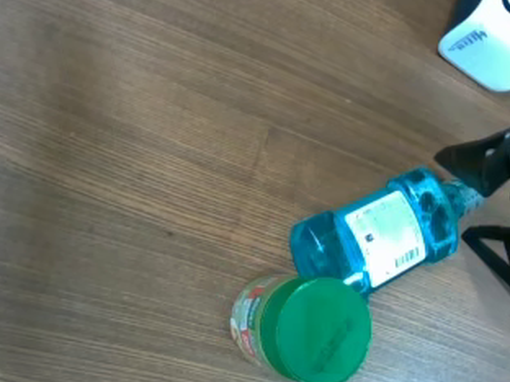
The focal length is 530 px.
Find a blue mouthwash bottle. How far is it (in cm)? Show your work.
Position in the image: (363, 242)
Edge pixels: (371, 196), (406, 270)
Apparent size = √((406 - 371)² + (270 - 196)²) = 82 px
Physical size ≈ 6.4 cm
Depth = focal length × physical size / apparent size = 530 × 6.4 / 82 = 41.4 cm
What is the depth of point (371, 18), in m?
0.454
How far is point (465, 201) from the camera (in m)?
0.432
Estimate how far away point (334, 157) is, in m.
0.427
